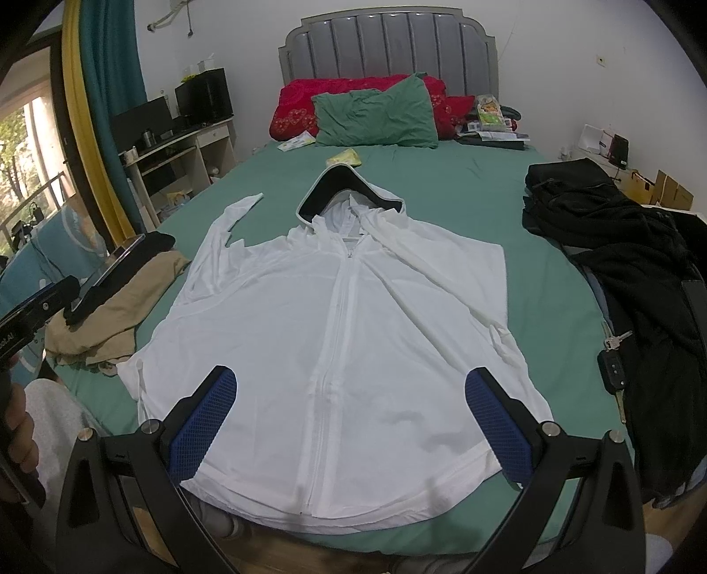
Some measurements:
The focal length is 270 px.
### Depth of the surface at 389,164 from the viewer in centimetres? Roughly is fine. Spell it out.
Eighty-three centimetres.

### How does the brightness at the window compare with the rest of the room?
The window is much brighter

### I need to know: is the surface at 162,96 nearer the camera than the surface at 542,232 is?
No.

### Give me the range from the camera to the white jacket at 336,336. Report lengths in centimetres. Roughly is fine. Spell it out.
Thirty-three centimetres.

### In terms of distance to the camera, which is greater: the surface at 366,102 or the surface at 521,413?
The surface at 366,102.

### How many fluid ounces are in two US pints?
32 fluid ounces

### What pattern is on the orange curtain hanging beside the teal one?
The curtain beside the teal one is yellow, not orange, and it looks plain.

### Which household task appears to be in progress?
Folding clothes on a bed

